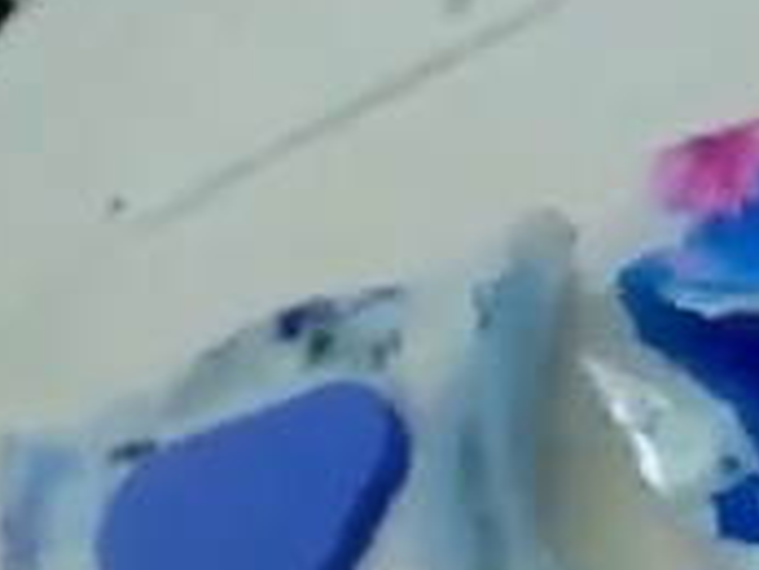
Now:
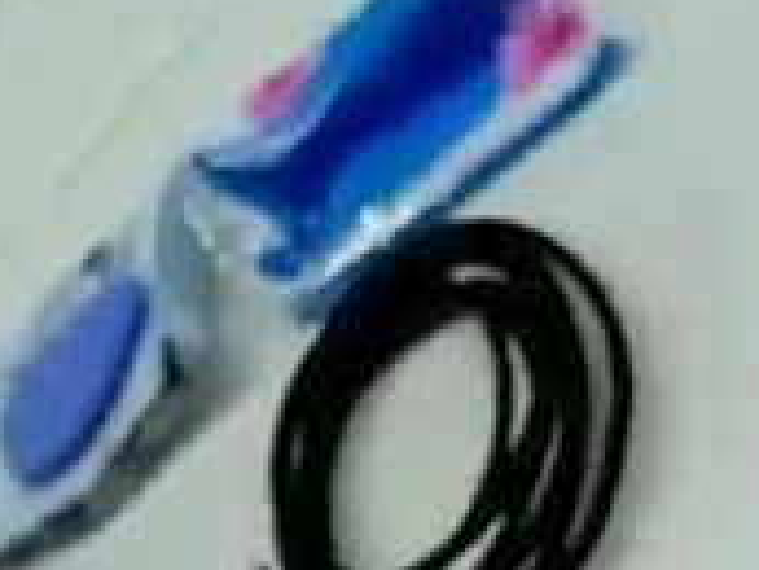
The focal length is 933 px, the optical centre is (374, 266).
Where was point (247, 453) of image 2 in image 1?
out of view
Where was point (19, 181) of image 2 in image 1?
[165, 139]
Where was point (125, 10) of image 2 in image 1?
out of view
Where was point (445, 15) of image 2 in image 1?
out of view
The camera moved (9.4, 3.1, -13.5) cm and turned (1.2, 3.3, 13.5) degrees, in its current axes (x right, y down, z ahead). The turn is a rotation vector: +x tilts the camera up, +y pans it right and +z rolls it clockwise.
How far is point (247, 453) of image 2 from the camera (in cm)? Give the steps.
Match in image 1: out of view, so can't triangulate
Depth ≈ 27.6 cm
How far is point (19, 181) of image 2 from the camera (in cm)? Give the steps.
Match in image 1: (165, 139)
Lens distortion: too large to triangulate
Depth ≈ 58.5 cm
